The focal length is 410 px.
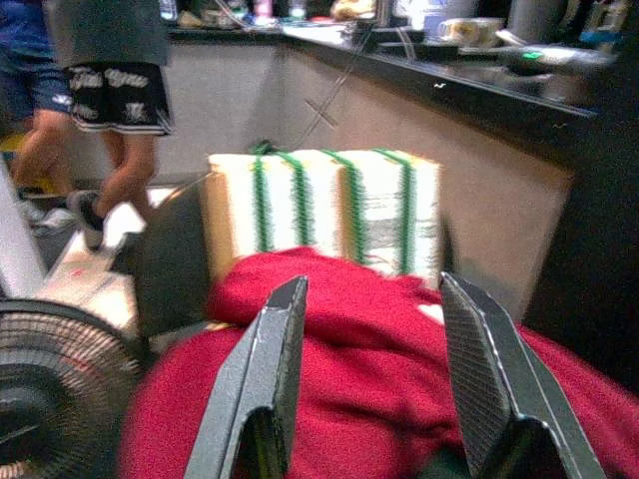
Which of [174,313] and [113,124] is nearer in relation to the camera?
[174,313]

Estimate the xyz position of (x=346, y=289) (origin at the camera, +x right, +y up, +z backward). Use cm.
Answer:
(1.2, -2.9, -23.8)

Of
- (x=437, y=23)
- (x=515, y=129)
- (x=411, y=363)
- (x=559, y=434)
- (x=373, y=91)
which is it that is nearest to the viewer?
(x=559, y=434)

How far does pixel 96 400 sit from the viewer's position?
0.534 m

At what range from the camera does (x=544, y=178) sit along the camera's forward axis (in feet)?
1.559

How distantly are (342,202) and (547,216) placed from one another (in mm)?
252

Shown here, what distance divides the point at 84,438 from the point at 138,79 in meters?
0.994

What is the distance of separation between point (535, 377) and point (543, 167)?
472 mm

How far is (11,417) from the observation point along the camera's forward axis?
483 mm

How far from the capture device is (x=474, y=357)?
82mm

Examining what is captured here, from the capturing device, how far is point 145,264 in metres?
0.453

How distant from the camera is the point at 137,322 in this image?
0.458 m

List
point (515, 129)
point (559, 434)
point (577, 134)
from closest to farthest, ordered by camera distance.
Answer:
point (559, 434)
point (577, 134)
point (515, 129)

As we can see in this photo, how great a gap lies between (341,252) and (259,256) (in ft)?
0.395

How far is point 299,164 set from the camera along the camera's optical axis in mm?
397

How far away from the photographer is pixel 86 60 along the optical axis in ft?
3.664

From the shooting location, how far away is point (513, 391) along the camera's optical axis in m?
0.068

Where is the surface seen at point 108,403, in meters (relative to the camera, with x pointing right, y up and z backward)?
(-0.291, -0.218, -0.540)

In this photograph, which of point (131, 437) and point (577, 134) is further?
point (577, 134)

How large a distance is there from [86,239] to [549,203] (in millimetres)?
1444

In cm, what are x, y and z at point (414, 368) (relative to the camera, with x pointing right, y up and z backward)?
(3.8, -5.5, -17.6)
